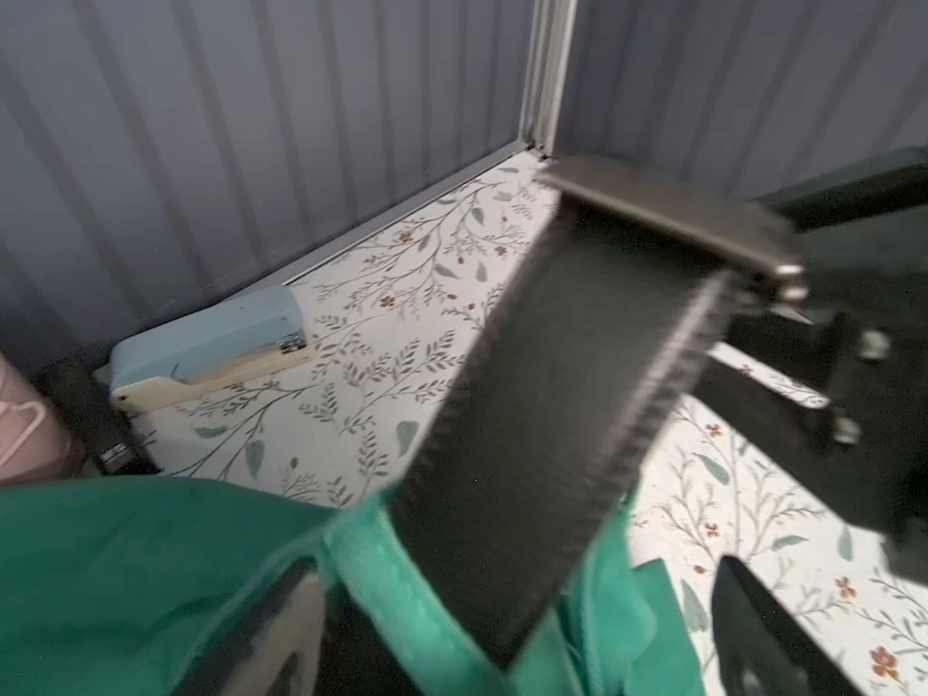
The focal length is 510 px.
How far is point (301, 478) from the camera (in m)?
0.40
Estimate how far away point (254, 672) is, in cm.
7.2
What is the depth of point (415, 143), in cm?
61.7
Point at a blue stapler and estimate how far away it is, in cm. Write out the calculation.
Position in the image: (235, 342)
Edges: (193, 313), (217, 388)
Size in the image = √((217 - 193)² + (388 - 313)²) = 79 px
Physical size ≈ 6.3 cm
Depth = focal length × physical size / size in the image = 510 × 6.3 / 79 = 40.7 cm
